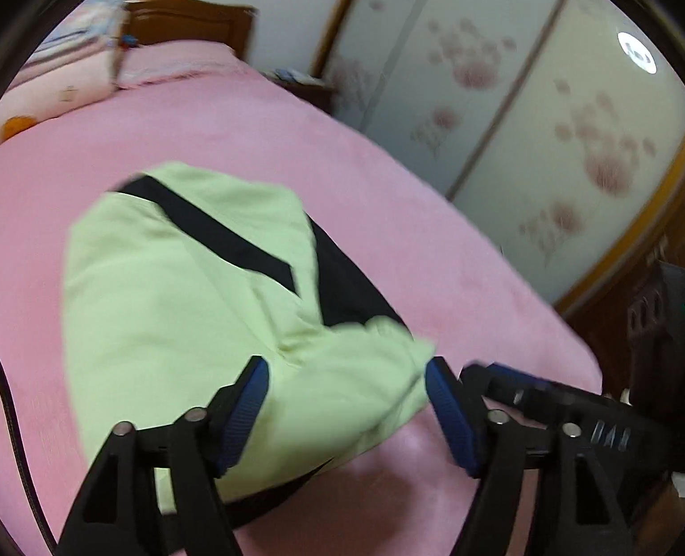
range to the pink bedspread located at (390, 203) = 0.362 m.
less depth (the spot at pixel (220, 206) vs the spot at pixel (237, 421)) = The spot at pixel (237, 421).
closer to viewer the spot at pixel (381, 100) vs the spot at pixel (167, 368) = The spot at pixel (167, 368).
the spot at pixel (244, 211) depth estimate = 0.244 m.
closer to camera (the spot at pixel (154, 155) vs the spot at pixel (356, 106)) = The spot at pixel (154, 155).
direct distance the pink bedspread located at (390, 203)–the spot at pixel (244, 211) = 0.201 m.
